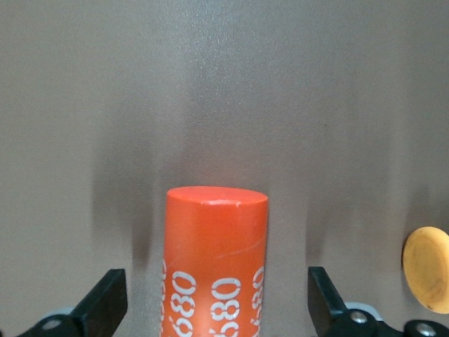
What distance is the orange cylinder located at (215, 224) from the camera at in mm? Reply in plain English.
Approximately 124 mm.
